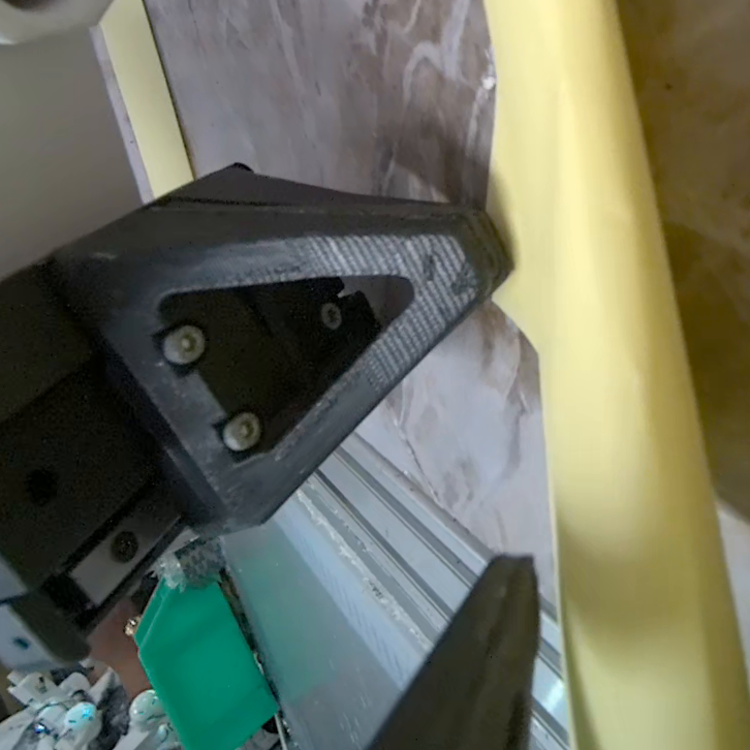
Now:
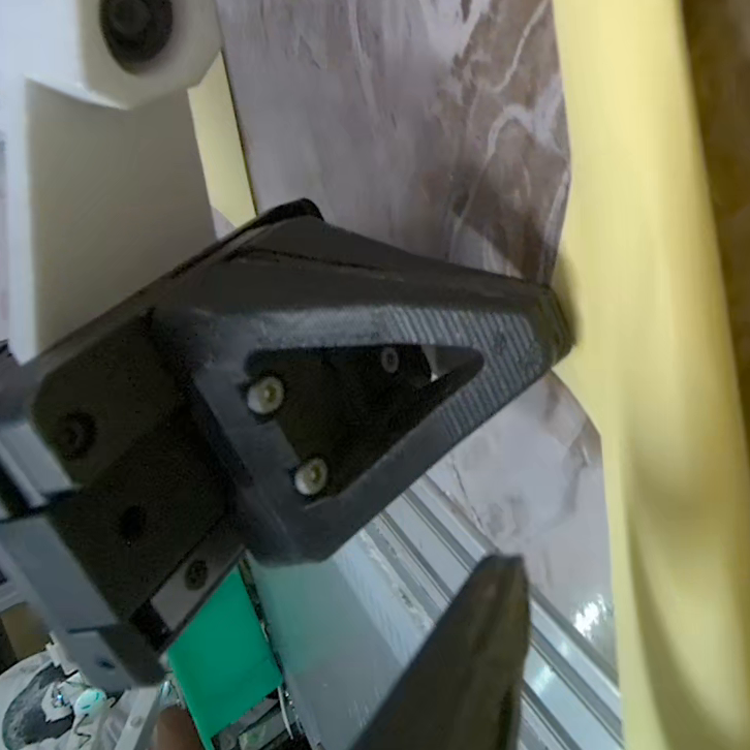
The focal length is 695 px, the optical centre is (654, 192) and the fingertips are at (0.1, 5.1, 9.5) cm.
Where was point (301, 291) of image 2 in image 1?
[214, 230]
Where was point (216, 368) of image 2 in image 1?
[125, 316]
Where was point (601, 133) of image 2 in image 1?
[519, 23]
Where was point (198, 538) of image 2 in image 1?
[122, 506]
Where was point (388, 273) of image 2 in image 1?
[309, 207]
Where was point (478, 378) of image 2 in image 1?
[410, 309]
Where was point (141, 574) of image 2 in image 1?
[53, 541]
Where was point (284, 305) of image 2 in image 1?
[195, 243]
